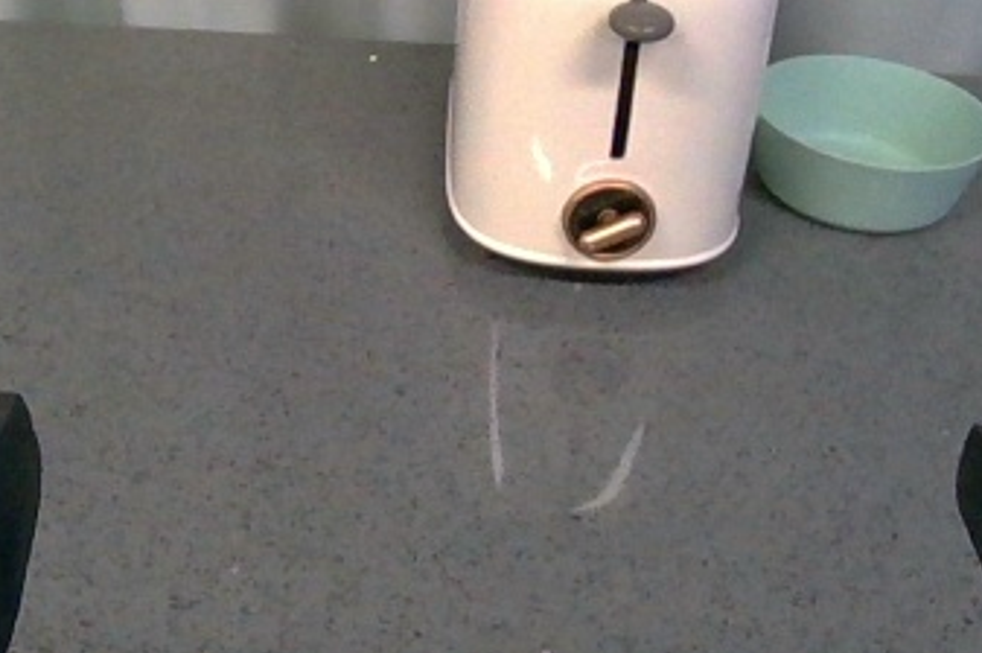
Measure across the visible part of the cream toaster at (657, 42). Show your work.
True span ≈ 12.8 cm
Edge pixels: (458, 28), (769, 51)
Span in the image = √((769 - 458)² + (51 - 28)²) = 312 px
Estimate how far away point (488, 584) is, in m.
0.384
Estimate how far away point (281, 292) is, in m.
0.521
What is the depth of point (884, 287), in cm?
53.4
